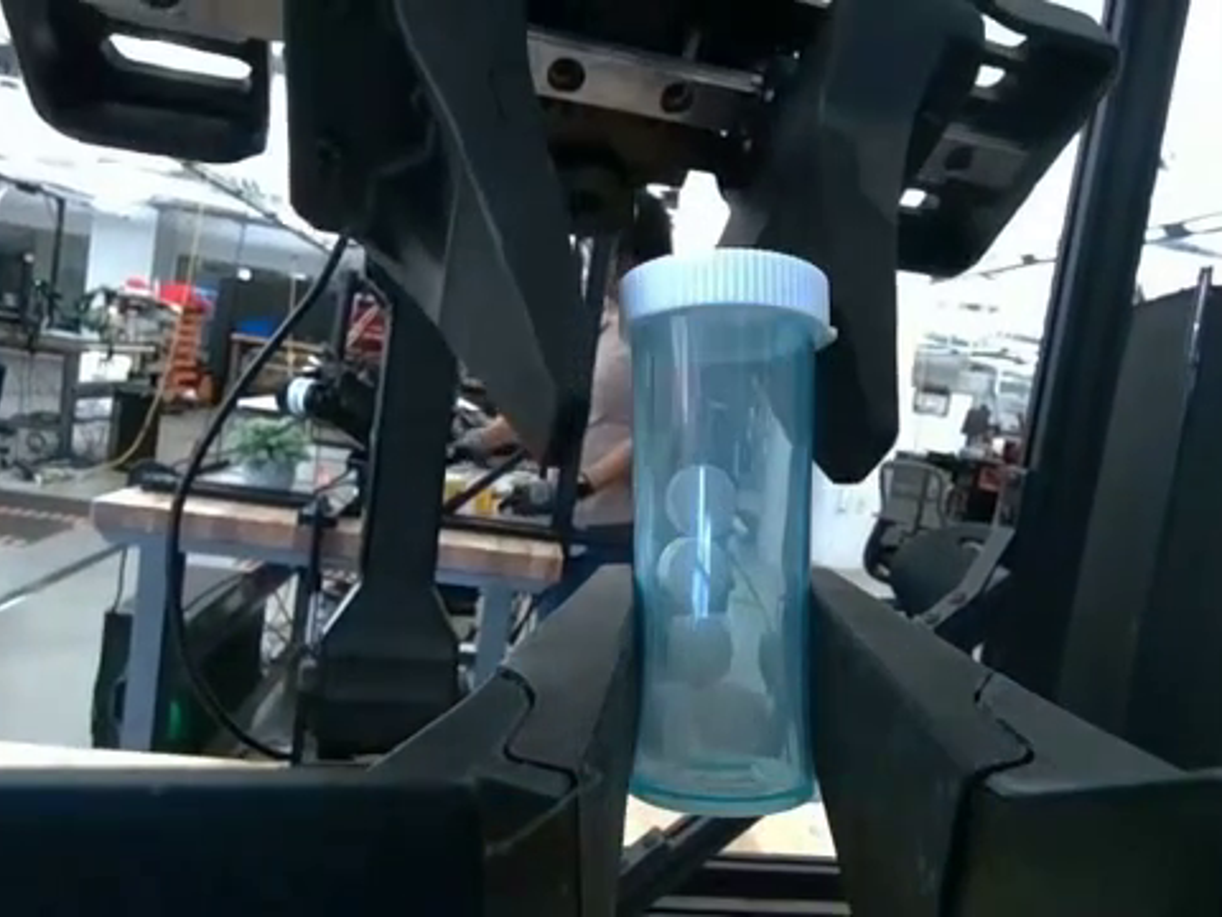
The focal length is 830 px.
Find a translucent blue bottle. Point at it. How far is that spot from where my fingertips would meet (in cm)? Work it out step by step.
Where the fingertips would meet: pixel (731, 609), depth ≈ 11.0 cm
Translucent blue bottle: pixel (716, 510), depth ≈ 9.7 cm
Ahead = object depth − fingertip depth = 9.7 − 11.0 = -1.3 cm
Right of the fingertips ≈ -0.3 cm
Down from the fingertips ≈ -1.4 cm
Total distance = √(ahead² + right² + down²) = √((-1.3)² + (-0.3)² + (-1.4)²) = 1.9 cm
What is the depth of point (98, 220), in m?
4.594
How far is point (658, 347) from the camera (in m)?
0.101
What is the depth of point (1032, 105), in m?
0.158
